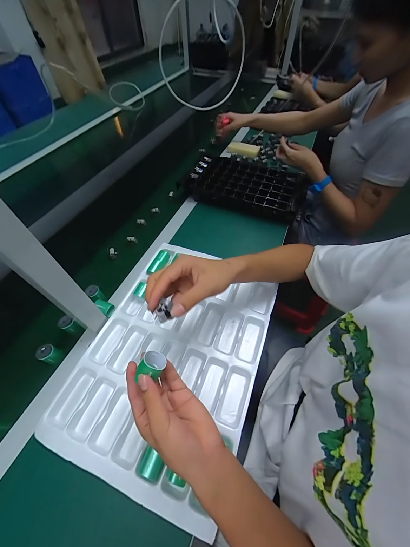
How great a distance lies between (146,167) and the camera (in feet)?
2.969

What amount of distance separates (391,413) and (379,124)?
0.616 meters

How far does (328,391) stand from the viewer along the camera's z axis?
1.128 ft

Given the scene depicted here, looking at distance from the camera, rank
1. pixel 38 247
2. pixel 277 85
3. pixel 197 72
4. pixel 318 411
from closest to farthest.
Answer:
pixel 38 247 → pixel 318 411 → pixel 277 85 → pixel 197 72

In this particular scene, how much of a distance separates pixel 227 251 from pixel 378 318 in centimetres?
49.5

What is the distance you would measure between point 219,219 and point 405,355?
21.22 inches

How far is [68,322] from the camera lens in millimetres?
456

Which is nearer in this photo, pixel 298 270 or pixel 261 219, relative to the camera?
pixel 298 270

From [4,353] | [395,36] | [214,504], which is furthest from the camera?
[4,353]

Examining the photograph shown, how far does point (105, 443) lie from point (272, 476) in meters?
0.295

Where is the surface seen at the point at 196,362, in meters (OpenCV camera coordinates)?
(-0.018, 0.176, 0.433)

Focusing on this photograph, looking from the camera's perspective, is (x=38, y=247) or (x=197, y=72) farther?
(x=197, y=72)

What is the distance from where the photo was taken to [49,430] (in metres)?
0.354

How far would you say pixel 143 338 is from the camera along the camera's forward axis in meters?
0.456

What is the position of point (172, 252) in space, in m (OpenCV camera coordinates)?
(-0.086, -0.056, 0.579)

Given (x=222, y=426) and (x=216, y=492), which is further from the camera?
(x=222, y=426)

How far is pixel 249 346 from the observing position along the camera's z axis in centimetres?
46.3

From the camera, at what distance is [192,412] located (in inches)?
11.16

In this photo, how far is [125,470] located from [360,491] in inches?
12.00

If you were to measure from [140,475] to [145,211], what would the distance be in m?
0.612

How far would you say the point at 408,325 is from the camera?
0.789 feet

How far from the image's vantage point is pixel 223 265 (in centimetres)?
34.7

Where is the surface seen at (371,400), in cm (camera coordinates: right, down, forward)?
(18.3, 14.0, 24.3)
